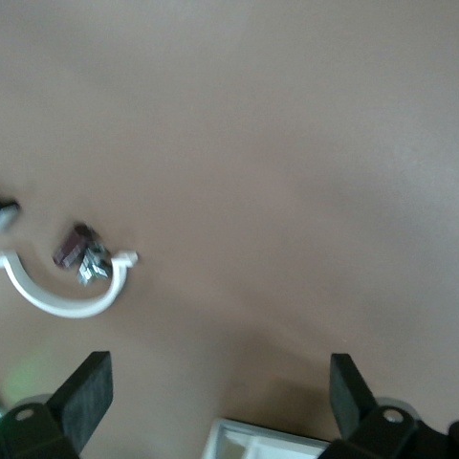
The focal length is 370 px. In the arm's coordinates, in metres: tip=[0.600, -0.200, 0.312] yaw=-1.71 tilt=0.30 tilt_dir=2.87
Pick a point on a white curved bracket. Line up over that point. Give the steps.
White curved bracket: pixel (61, 306)
Going straight down, the gripper lands at: (245, 187)
Gap right in the image ≈ -0.267 m
Gap up in the image ≈ -0.173 m
Image right, in the arm's axes = (cos(yaw), sin(yaw)) = (cos(-1.71), sin(-1.71)) = (-0.139, -0.990)
Image up, in the arm's axes = (-sin(yaw), cos(yaw)) = (0.990, -0.139)
Move = gap right × image right + gap up × image up = -0.267 × (-0.139, -0.990) + (-0.173) × (0.990, -0.139) = (-0.134, 0.288) m
Goal = tip + move = (0.600, -0.200) + (-0.134, 0.288) = (0.466, 0.088) m
Distance to move = √((-0.134)² + 0.288²) = 0.318 m
Lined up to begin with (within 0.02 m)? 0.318 ≥ 0.02, so no
